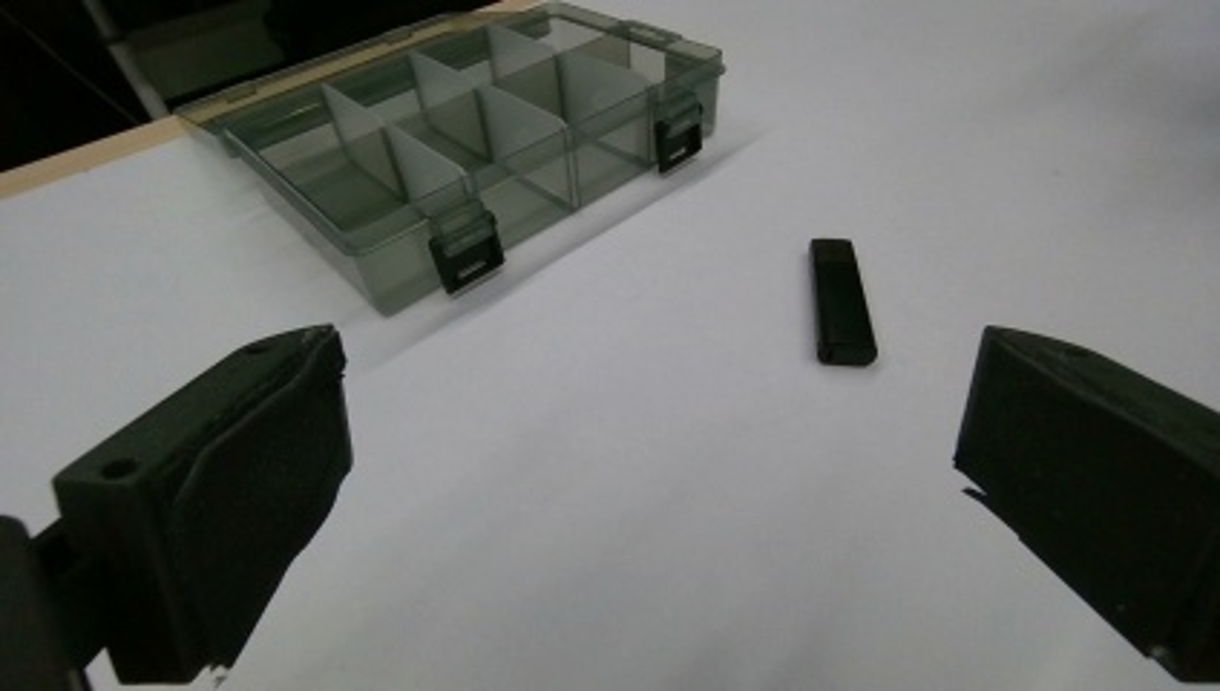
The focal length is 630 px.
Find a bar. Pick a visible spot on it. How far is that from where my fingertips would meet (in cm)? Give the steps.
Where the fingertips would meet: at (666, 356), depth ≈ 11.2 cm
Bar: at (841, 303), depth ≈ 21.6 cm
Forward = object depth − fingertip depth = 21.6 − 11.2 = 10.4 cm
Right of the fingertips ≈ 7.0 cm
Down from the fingertips ≈ -1.7 cm
Distance = √(forward² + right² + down²) = √(10.4² + 7.0² + (-1.7)²) = 12.7 cm
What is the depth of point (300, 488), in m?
0.079
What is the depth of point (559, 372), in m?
0.213
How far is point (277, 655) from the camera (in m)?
0.153
